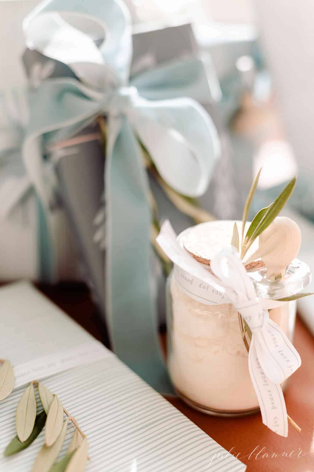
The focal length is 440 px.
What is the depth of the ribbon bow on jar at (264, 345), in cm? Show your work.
Edges: (164, 221), (287, 432)
Physical size: about 16.6 cm
Apparent size = sqrt((287 - 164)^2 + (432 - 221)^2) = 244 px
Depth = focal length * physical size / apparent size = 440 * 16.6 / 244 = 29.9 cm
